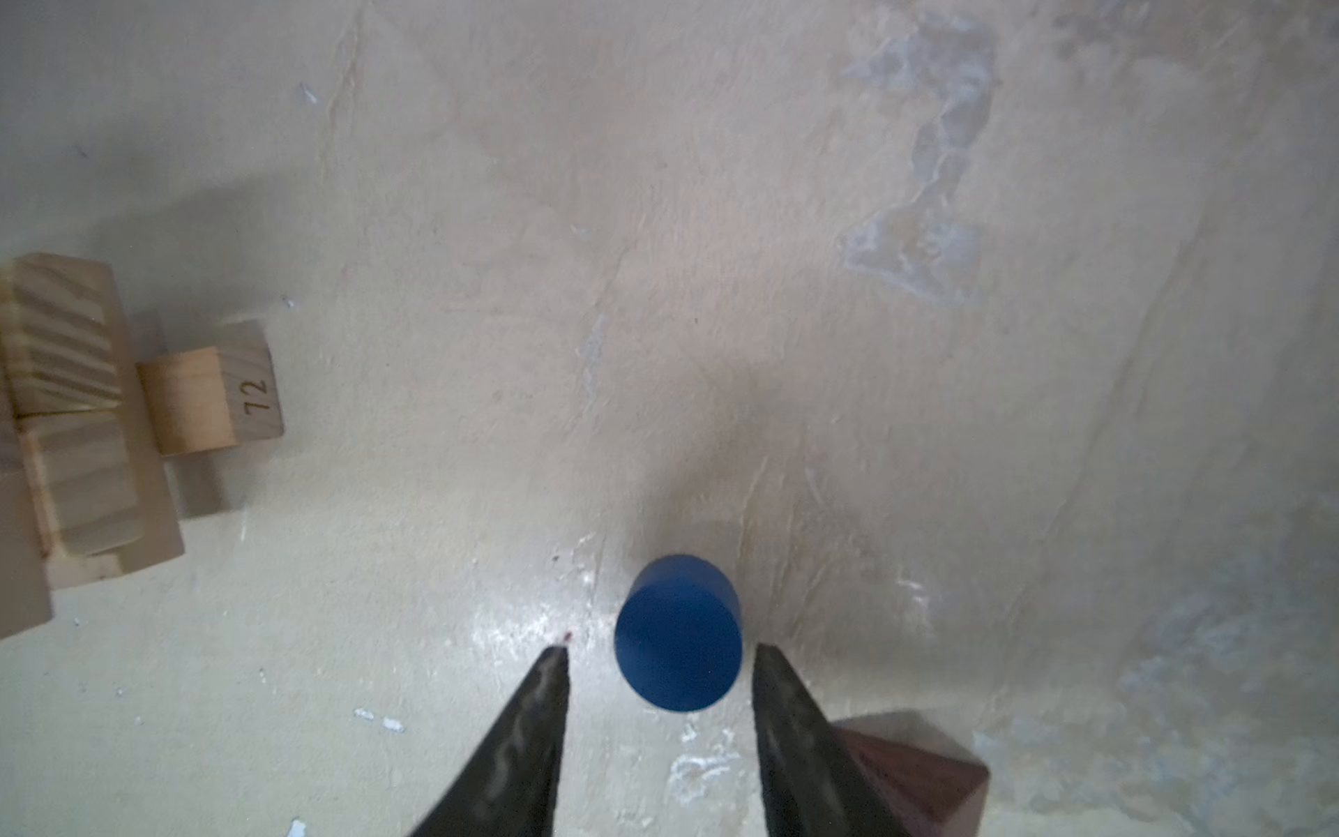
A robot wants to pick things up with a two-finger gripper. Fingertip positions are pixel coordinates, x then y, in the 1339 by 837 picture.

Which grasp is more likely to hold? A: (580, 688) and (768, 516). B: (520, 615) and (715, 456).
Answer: A

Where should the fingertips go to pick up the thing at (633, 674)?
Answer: [[587, 593], [782, 649]]

